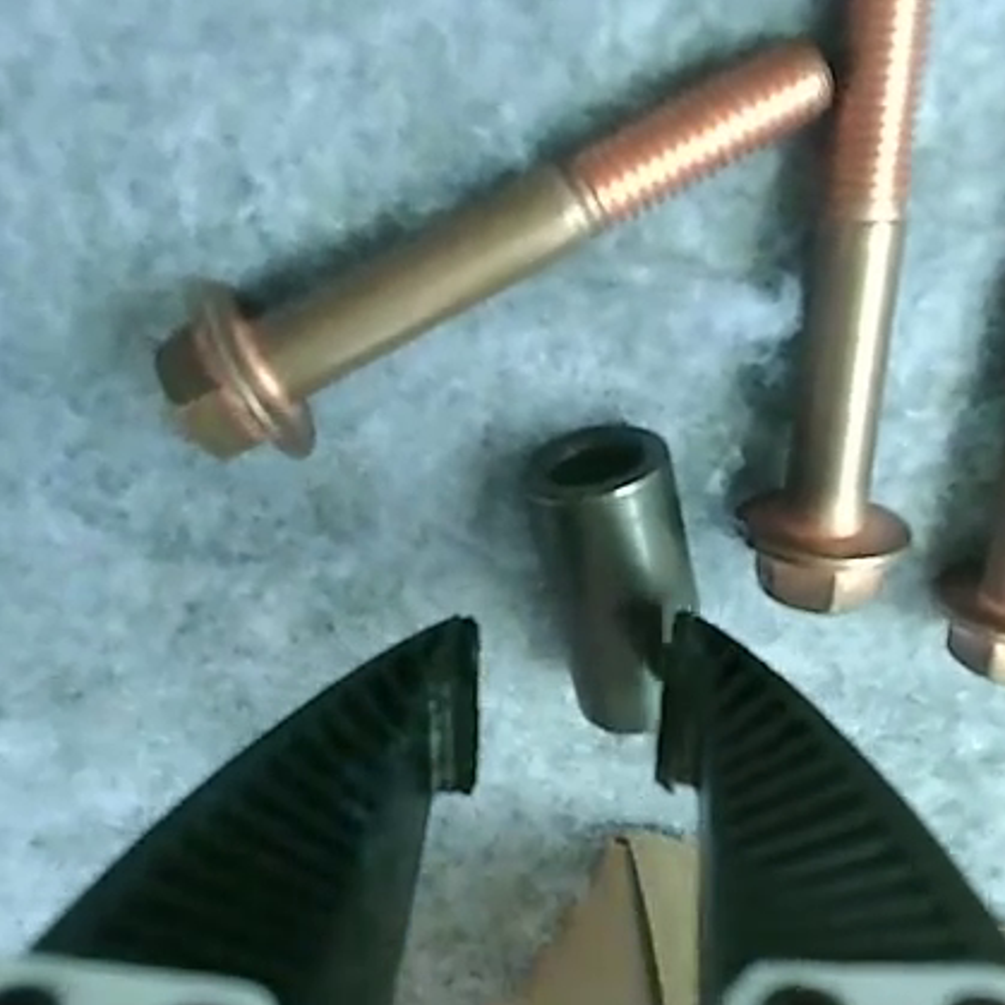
How long is the dark sleeve near (612, 560), measured along its longest visible side in cm? Roughly is fine. Answer in a sentence.
Answer: Lengthwise, the dark sleeve near (612, 560) comes in at around 4 cm.
Depth to the dark sleeve near (612, 560), please. In cm, please. Roughly is fine. Answer in a sentence.
Answer: The scene depth at the dark sleeve near (612, 560) is 12 cm.
